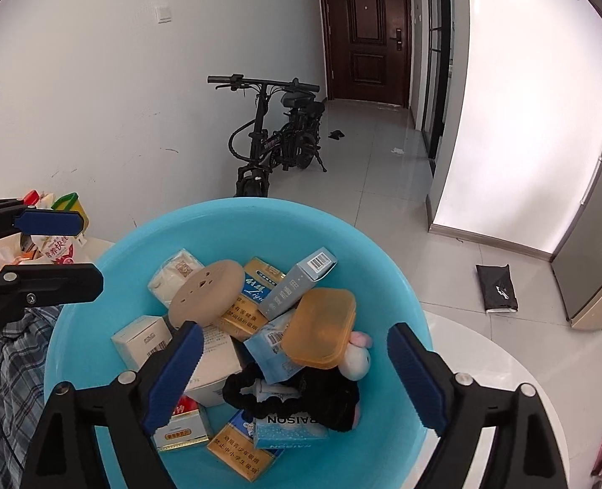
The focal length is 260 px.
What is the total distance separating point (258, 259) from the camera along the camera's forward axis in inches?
10.44

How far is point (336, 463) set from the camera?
0.427 ft

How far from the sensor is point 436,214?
1331 millimetres

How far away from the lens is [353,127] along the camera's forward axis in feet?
8.543

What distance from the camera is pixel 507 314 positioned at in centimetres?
96.2

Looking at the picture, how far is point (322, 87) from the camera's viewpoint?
318.2 centimetres

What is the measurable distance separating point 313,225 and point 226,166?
1.449 meters

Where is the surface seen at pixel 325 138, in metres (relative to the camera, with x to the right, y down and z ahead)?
(0.249, -1.044, 2.399)

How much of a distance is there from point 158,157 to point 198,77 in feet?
1.616

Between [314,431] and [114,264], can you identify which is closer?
[314,431]

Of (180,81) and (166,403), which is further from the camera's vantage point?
(180,81)

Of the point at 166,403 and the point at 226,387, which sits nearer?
the point at 166,403

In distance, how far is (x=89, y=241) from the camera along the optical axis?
414mm

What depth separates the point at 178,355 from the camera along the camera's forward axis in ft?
0.266

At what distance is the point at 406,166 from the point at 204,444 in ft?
7.199

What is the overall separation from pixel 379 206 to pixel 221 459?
1.604m

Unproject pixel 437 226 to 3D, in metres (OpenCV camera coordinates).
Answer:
(0.803, -0.110, 1.368)

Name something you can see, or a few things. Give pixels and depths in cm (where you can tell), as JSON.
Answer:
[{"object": "blue basin", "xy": [403, 300], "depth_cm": 16.2}, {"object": "orange lidded case", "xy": [321, 329], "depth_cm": 16.4}, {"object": "black hair band", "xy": [244, 385]}, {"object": "black electric bike", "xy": [277, 136], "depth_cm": 132.2}, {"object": "small plush toy", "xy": [356, 357], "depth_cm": 15.9}, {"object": "grey-blue box", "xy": [301, 281], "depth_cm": 18.7}]
